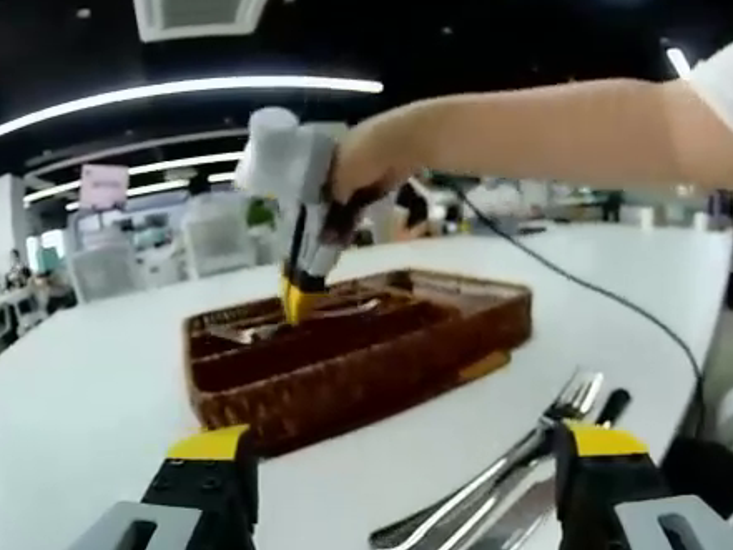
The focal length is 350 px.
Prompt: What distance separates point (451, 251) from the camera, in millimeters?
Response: 1028

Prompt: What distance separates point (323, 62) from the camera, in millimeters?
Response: 3005

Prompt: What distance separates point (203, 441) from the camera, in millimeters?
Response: 96

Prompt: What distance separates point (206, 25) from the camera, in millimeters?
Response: 1871

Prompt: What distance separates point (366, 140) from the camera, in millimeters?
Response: 274

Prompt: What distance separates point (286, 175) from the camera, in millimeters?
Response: 266

